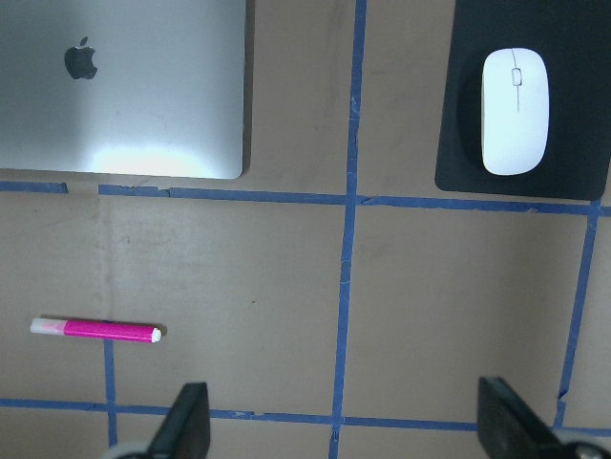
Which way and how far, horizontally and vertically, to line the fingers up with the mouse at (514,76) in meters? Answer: Right 0.170 metres and up 0.172 metres
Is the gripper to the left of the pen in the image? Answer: No
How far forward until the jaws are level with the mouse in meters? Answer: 0.245 metres
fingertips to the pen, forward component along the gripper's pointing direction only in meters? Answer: 0.292 metres
